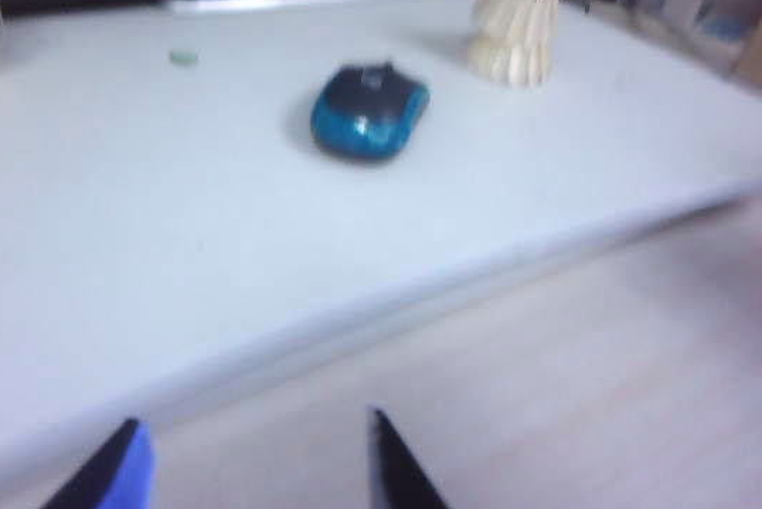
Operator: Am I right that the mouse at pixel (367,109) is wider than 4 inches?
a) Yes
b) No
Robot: b
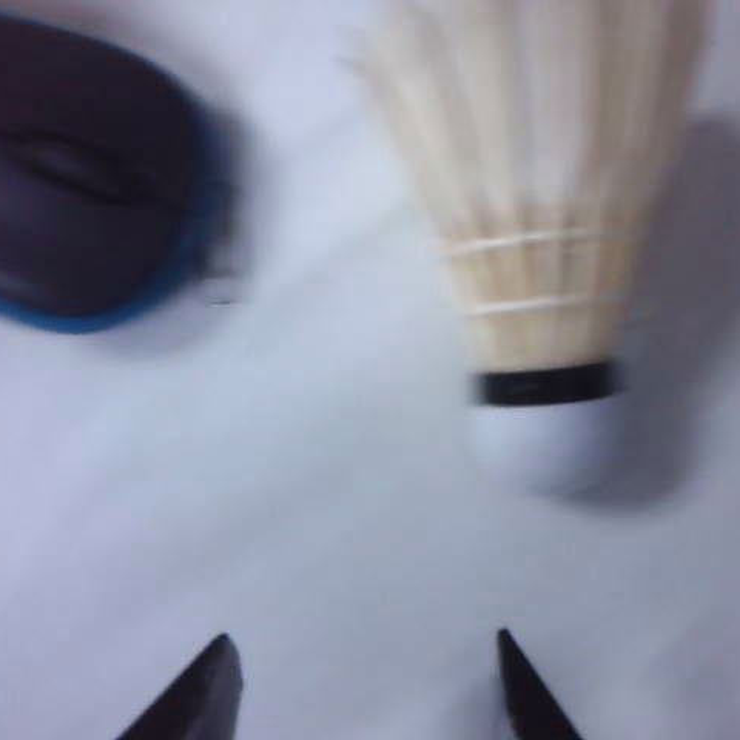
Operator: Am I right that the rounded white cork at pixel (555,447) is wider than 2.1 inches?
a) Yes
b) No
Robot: b
